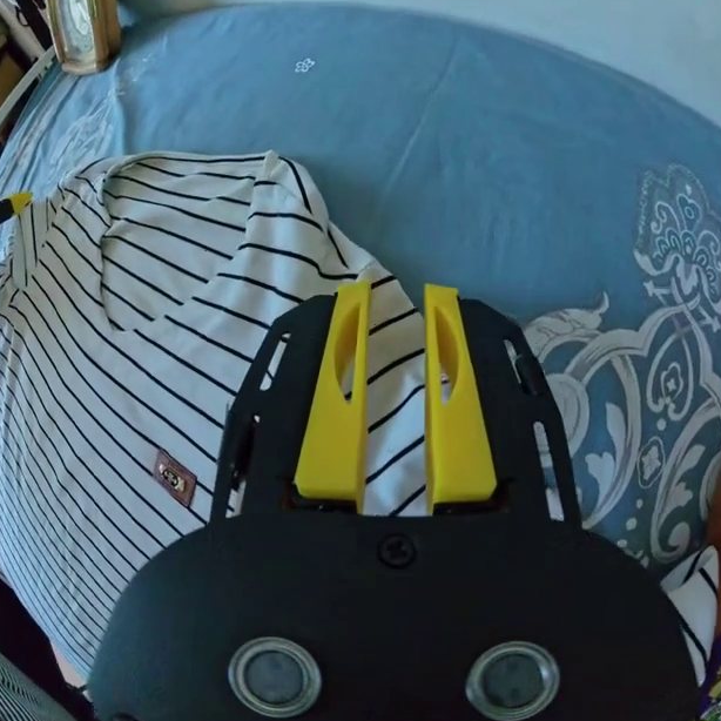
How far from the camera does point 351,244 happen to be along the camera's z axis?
282mm

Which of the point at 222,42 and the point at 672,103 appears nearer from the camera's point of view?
the point at 672,103

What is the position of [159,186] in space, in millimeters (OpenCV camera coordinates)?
(-272, -211, 352)

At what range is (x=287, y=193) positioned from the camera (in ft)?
0.977

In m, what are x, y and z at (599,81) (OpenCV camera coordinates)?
(0.302, -0.345, 0.246)

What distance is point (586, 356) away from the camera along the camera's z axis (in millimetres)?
239

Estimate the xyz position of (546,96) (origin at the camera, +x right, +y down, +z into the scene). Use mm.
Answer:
(212, -299, 261)

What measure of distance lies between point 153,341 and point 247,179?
20.5cm

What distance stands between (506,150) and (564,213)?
8.9 cm

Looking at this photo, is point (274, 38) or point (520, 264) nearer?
point (520, 264)

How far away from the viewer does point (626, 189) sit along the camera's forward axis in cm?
23.7

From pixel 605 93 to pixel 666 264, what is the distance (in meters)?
0.241

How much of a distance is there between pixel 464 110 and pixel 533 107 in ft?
0.275

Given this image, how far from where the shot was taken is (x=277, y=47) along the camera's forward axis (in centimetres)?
35.0

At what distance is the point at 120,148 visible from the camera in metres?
0.397

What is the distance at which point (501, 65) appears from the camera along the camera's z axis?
0.901 ft

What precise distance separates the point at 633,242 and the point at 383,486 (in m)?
0.321

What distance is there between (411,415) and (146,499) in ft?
0.987

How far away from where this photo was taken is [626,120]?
9.36 inches

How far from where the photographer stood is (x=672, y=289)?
0.222m
